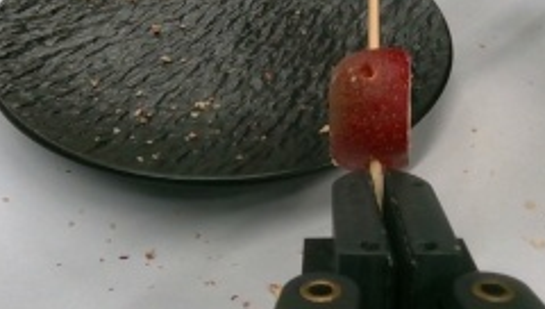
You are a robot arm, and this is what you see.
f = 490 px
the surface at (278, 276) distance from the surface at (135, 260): 4.9 cm.
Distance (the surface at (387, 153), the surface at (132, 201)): 11.6 cm.
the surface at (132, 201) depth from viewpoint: 19.2 cm.
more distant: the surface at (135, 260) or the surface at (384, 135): The surface at (135, 260).
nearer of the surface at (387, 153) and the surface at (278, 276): The surface at (387, 153).
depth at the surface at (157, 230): 18.2 cm.
